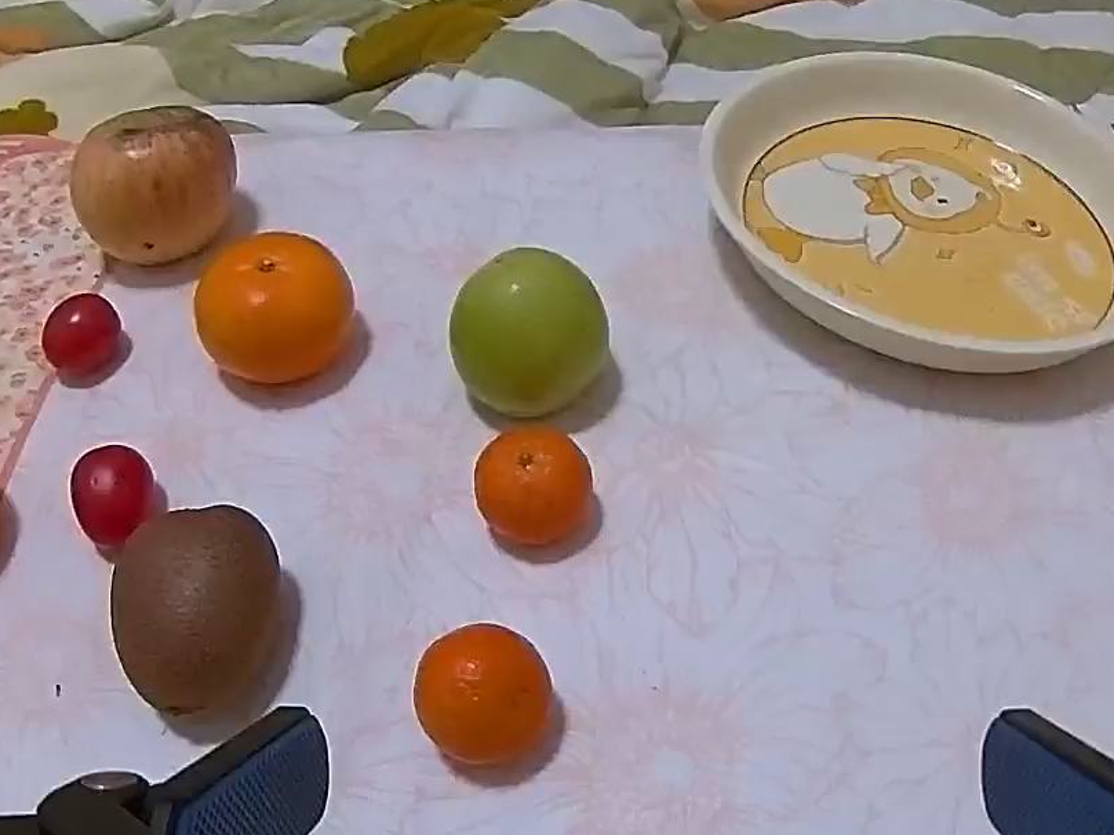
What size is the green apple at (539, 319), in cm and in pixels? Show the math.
Physical size ≈ 5.3 cm
Edge pixels: (469, 390), (585, 274)
Size in the image = √((585 − 469)² + (390 − 274)²) = 164 px
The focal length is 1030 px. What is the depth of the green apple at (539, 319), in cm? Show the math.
Depth = focal length × physical size / size in the image = 1030 × 5.3 / 164 = 33.3 cm
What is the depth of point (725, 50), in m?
0.86
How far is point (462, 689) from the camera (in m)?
0.26
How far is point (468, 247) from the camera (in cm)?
40.2
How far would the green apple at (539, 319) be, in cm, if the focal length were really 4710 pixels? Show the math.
Depth = focal length × physical size / size in the image = 4710 × 5.3 / 164 = 152.2 cm
